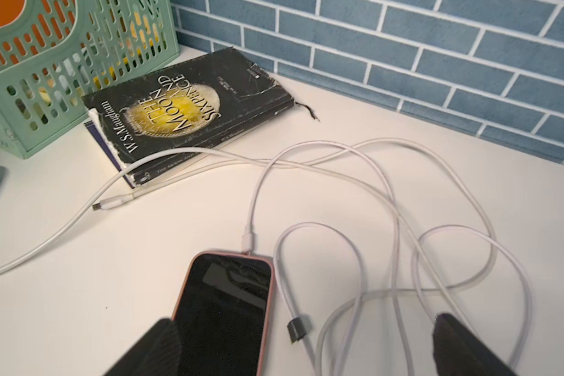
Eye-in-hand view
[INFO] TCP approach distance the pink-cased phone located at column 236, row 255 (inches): 6.0
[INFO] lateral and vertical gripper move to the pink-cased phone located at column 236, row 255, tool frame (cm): left 5.7, then down 11.8
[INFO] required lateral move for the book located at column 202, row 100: left
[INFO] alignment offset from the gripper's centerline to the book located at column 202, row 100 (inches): left 5.0, then down 1.5
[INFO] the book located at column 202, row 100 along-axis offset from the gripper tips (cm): 32.4
